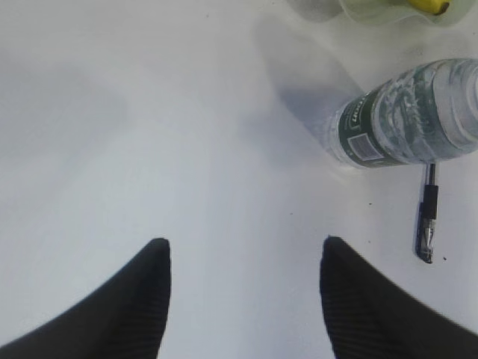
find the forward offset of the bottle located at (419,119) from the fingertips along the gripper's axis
Approx. 101 mm.
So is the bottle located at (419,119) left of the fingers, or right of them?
Right.
